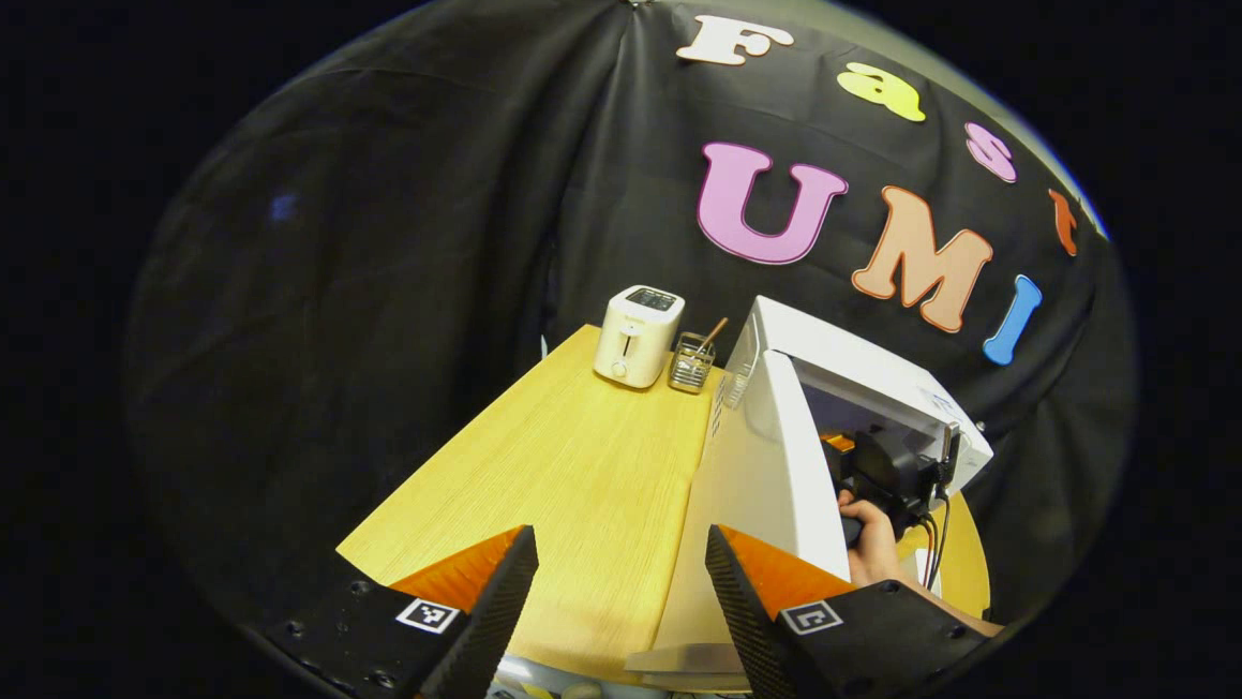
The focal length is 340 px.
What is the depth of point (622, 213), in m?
0.704
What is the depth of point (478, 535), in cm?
30.4
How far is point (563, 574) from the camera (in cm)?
29.3
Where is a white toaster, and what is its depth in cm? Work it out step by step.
Position in the image: (642, 316)
Endpoints: (602, 324), (670, 346)
Apparent size = √((670 − 602)² + (346 − 324)²) = 71 px
Actual size ≈ 12.6 cm
Distance from the camera = focal length × actual size / apparent size = 340 × 12.6 / 71 = 60.3 cm
